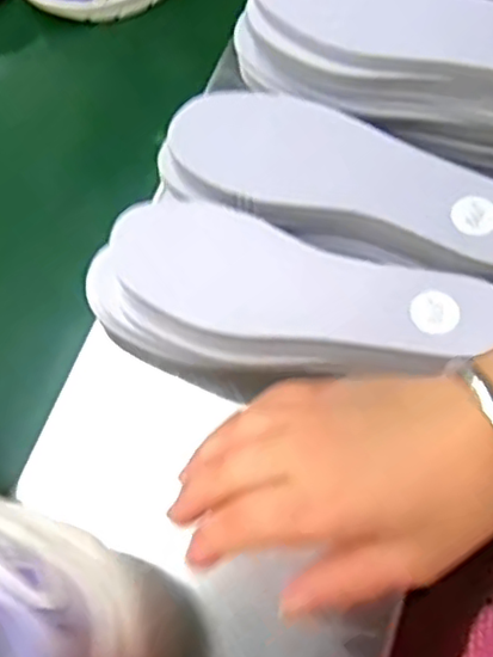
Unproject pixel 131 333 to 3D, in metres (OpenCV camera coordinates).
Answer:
(-0.073, 0.003, 0.467)

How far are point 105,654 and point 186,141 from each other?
29.9cm

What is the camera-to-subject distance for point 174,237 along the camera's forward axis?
45.0 cm

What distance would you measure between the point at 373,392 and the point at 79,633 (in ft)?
0.548

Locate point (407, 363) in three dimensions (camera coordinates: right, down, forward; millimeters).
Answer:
(89, 19, 420)

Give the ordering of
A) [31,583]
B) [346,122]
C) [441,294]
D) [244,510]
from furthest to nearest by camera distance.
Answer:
[346,122] → [441,294] → [31,583] → [244,510]

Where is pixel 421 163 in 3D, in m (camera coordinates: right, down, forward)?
(0.109, -0.103, 0.465)

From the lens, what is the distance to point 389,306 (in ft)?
1.403

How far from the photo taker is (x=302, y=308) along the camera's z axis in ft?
1.396

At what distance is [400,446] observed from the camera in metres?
0.256

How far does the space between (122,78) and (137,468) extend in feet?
1.238

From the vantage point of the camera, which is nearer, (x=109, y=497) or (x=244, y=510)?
(x=244, y=510)

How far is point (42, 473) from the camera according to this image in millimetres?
470

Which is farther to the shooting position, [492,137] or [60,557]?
[492,137]

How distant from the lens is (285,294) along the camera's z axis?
0.429 metres

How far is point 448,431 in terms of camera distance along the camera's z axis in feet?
0.841

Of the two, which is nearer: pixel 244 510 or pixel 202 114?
pixel 244 510

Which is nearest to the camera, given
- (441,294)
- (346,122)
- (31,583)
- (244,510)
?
(244,510)

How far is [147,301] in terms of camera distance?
436mm

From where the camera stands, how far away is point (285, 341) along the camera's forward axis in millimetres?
423

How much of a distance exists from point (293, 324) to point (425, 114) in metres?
0.180

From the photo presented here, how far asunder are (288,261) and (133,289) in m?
0.094

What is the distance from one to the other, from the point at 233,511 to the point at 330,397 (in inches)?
2.24
